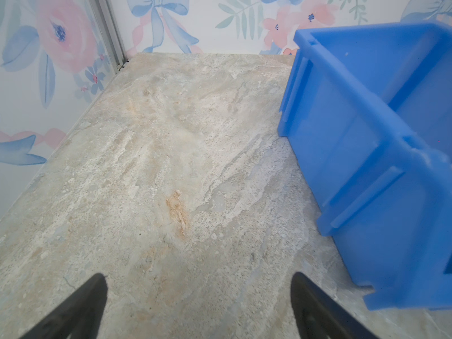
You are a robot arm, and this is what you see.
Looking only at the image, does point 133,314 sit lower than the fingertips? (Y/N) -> Y
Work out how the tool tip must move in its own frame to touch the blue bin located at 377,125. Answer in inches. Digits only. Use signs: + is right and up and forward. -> (+4.5, +2.3, +2.3)
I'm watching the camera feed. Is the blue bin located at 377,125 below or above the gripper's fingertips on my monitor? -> above
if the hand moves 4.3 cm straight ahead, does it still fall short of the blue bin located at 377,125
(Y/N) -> Y
